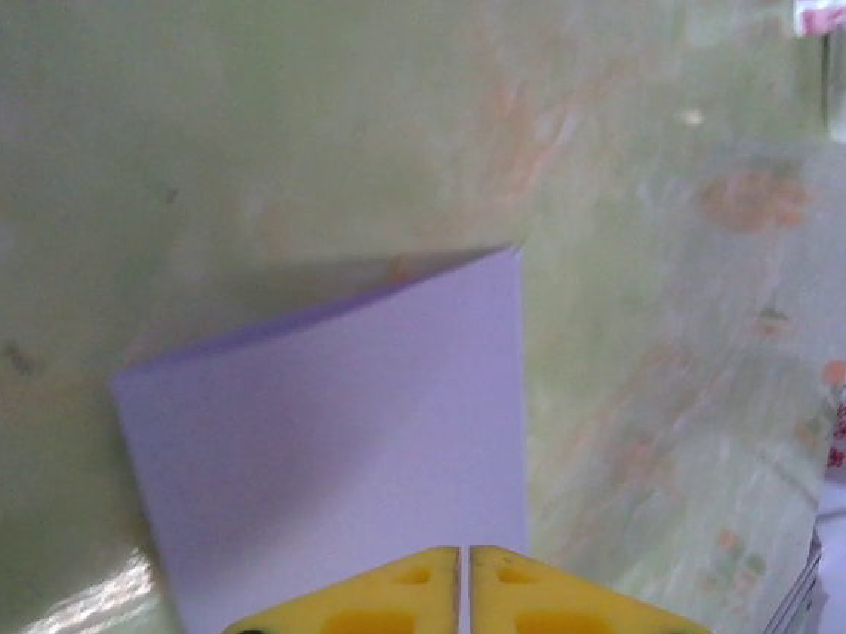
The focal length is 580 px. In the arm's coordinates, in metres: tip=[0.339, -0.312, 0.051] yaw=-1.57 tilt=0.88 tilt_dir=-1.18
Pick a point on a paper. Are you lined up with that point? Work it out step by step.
Paper: at (331, 443)
Where the gripper would land, going straight down: (334, 475)
Offset right in the picture ≈ 0.000 m
Offset up in the picture ≈ 0.007 m
Picture right, in the arm's axes = (cos(yaw), sin(yaw)) = (cos(-1.57), sin(-1.57)) = (0.001, -1.000)
Picture up, in the arm's axes = (-sin(yaw), cos(yaw)) = (1.000, 0.001)
Move = offset right × picture right + offset up × picture up = 0.000 × (0.001, -1.000) + 0.007 × (1.000, 0.001) = (0.007, 0.000) m
Target = tip + move = (0.339, -0.312) + (0.007, 0.000) = (0.346, -0.312) m
Length of the move = √(0.007² + 0.000²) = 0.007 m
Lined up (within 0.02 m)? 0.007 < 0.02, so yes
